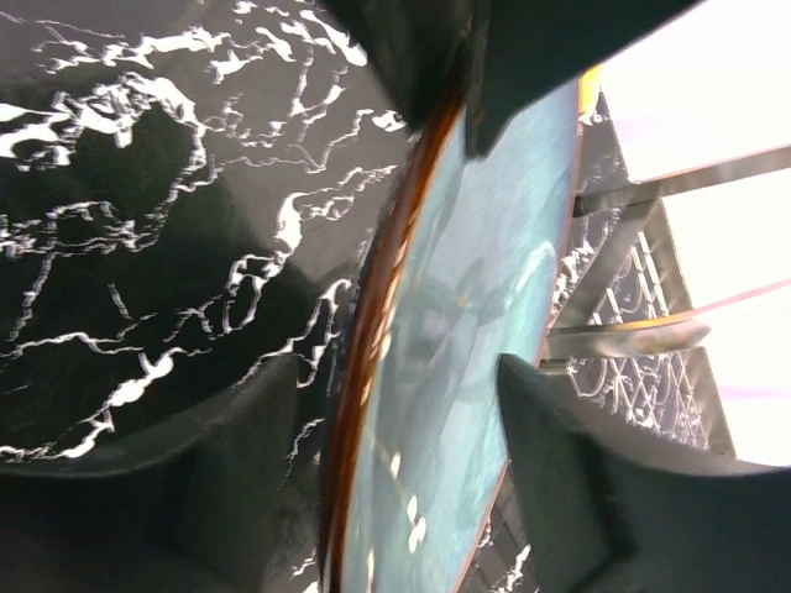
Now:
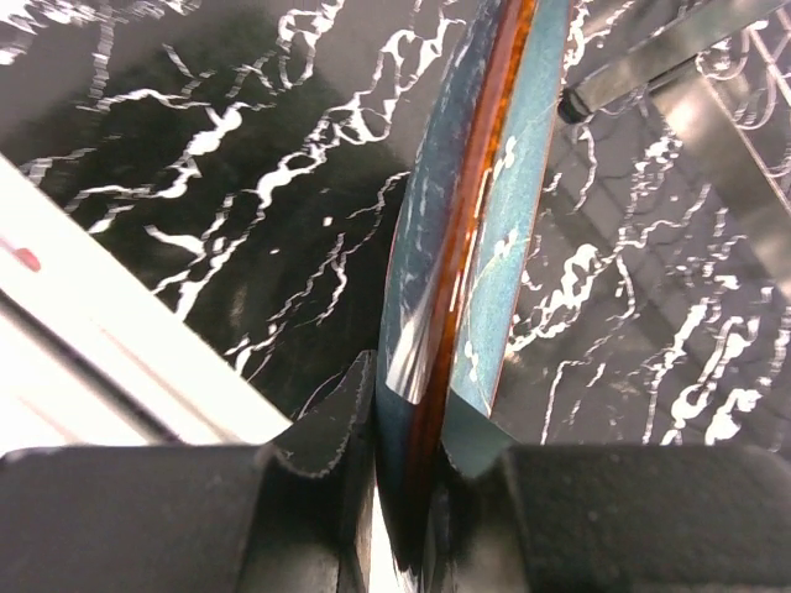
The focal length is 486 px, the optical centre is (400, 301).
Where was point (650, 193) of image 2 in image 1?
hidden
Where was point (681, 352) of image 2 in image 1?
[519, 572]
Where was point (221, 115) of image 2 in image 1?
[153, 361]
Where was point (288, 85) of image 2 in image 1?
[228, 330]
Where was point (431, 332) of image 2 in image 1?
moved
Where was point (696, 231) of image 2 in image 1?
hidden
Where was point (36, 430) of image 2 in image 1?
out of view
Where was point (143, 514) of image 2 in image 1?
on the gripper
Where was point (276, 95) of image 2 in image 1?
[214, 340]
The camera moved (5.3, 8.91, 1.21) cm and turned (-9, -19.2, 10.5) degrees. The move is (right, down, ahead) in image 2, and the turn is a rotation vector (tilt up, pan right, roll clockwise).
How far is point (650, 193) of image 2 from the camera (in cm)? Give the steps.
Same point in image 1: hidden, so can't triangulate
Depth by eye ≈ 33.6 cm
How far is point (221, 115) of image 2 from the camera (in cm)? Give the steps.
Same point in image 1: (153, 361)
Lens distortion: small
With the camera's turn undone = (153, 361) rotated by (9, 19.2, -10.5) degrees = (341, 307)
Parallax in y = 307 - 115 = 192 px
Pixels from centre = 307 - 301 = 6 px
Depth = (focal length * move down - pixels from centre * move ahead) / parallax = (486 * 8.91 - 6 * 1.21) / 192 = (4330.26 - 7.26) / 192 = 4323 / 192 = 22.5 cm
